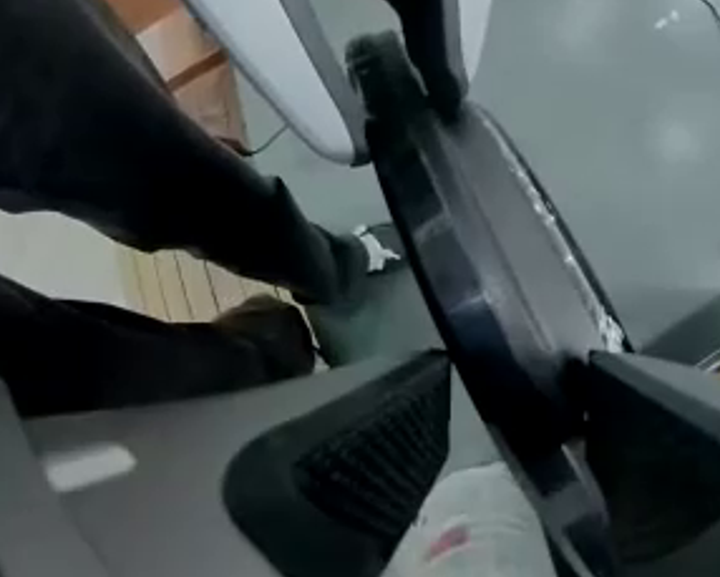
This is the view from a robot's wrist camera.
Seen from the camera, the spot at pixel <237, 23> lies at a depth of 8.3 centimetres.
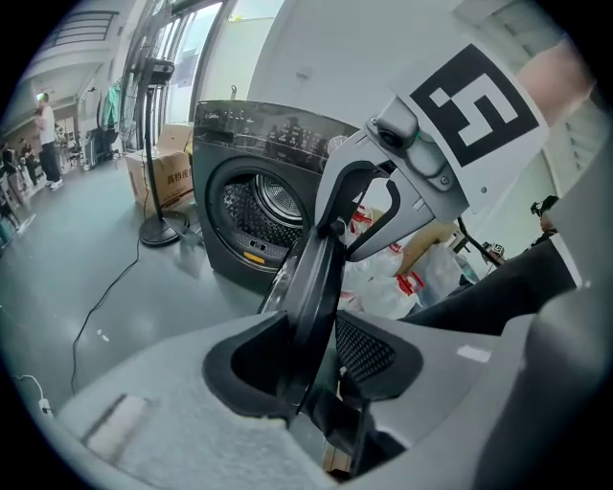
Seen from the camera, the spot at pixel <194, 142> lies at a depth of 35.9 centimetres.
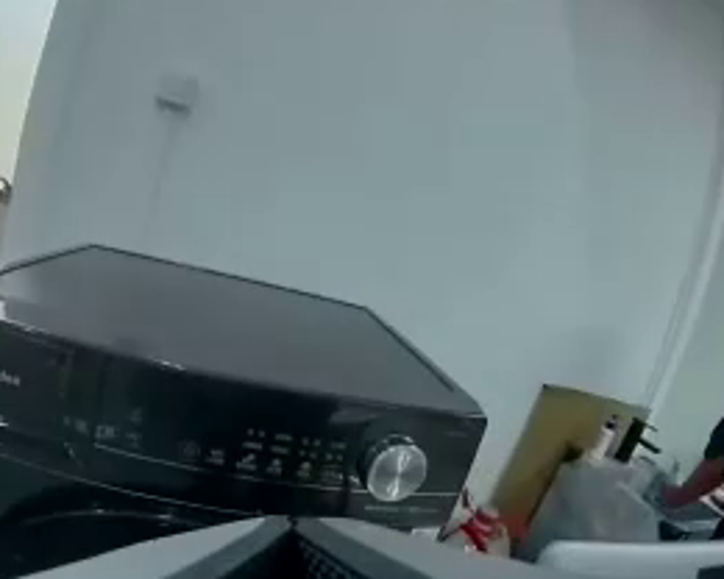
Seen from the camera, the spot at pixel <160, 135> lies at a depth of 92.3 centimetres.
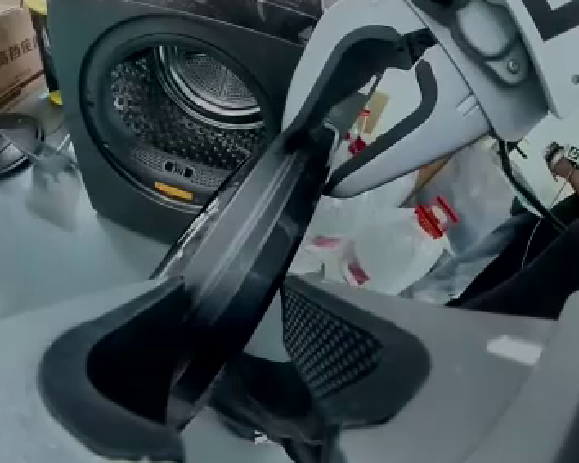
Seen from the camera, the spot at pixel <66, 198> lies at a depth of 65.8 centimetres.
